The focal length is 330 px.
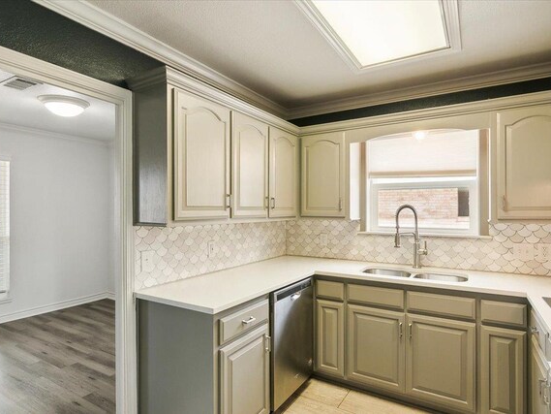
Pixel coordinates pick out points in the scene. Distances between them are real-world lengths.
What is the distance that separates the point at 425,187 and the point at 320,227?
1.08 metres

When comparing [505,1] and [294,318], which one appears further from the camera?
[294,318]

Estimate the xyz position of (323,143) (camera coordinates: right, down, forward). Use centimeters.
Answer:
(46, -60, 310)

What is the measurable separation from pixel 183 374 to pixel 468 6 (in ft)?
8.37

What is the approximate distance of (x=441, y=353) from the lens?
2217 millimetres

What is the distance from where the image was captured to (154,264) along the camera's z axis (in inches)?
85.2

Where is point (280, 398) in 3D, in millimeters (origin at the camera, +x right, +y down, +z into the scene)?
(34, 1320, 2242)

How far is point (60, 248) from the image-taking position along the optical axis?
4.76 m

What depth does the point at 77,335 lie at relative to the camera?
3750mm

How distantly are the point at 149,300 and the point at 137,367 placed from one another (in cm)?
46

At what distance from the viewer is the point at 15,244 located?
14.2ft

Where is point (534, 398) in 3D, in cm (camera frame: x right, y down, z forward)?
(147, 109, 184)

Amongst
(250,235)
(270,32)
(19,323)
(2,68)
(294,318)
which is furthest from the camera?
(19,323)

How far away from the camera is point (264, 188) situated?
8.96 ft

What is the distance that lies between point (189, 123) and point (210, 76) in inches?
30.0

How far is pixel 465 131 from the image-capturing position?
2703mm

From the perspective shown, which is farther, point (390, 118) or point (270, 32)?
point (390, 118)

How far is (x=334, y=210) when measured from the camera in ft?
9.90

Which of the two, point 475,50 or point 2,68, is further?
point 475,50

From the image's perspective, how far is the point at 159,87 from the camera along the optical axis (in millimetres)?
1909

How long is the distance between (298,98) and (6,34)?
2272 mm

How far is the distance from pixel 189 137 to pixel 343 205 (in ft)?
5.11

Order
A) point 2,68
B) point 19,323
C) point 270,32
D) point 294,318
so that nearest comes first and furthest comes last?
point 2,68 < point 270,32 < point 294,318 < point 19,323
